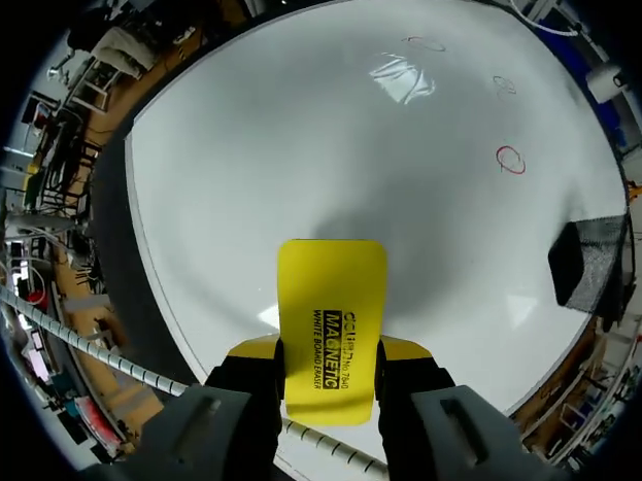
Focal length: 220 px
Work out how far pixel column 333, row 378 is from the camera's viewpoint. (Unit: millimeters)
86 mm or so.

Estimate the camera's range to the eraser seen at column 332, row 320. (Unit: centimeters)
About 8.8 cm from the camera.

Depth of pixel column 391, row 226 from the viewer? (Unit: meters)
Its depth is about 0.146 m.

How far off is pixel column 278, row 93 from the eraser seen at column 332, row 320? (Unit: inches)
Approximately 7.4 in.

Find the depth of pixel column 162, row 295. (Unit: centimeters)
Estimated at 16.8 cm.

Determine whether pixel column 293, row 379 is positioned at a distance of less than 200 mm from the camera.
yes

